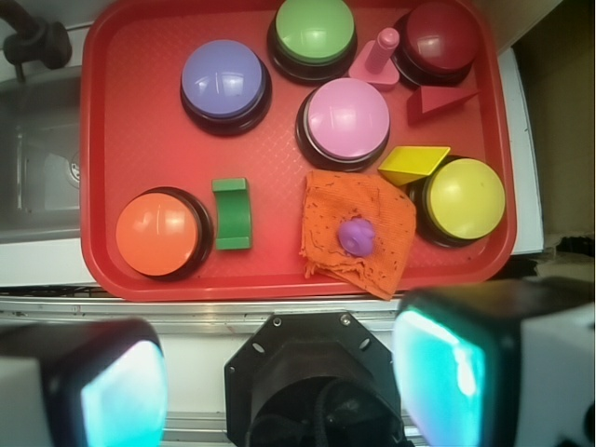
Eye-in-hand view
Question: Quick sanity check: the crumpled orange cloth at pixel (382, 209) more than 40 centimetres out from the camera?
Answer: no

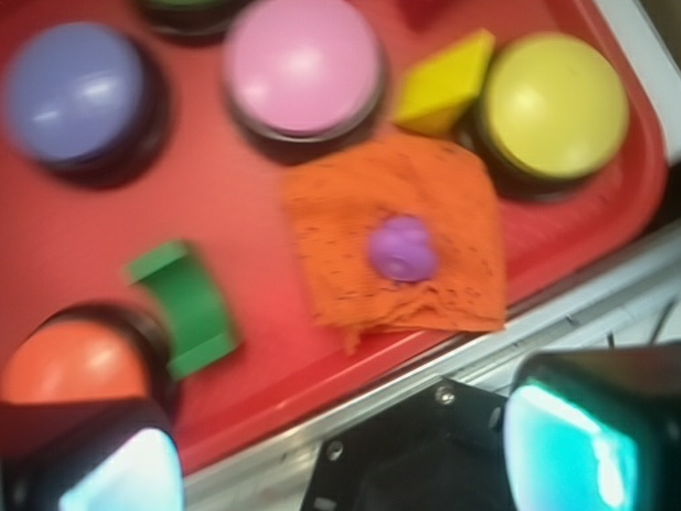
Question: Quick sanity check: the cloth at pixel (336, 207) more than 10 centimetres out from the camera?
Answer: yes

